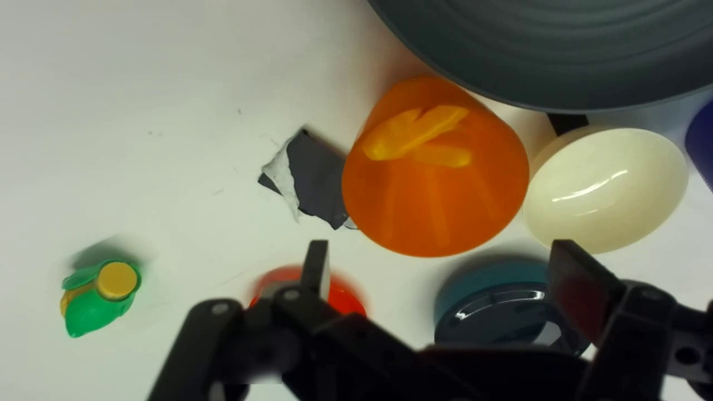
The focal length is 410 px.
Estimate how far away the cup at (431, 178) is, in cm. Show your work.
Physical span ≈ 7.2 cm
Endpoints: (382, 246), (484, 106)
Apparent span = √((484 - 382)² + (246 - 106)²) = 173 px
Depth = focal length × physical span / apparent span = 410 × 7.2 / 173 = 17.1 cm
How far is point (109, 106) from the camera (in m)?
0.241
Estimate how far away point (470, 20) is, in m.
0.199
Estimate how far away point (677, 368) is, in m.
0.112
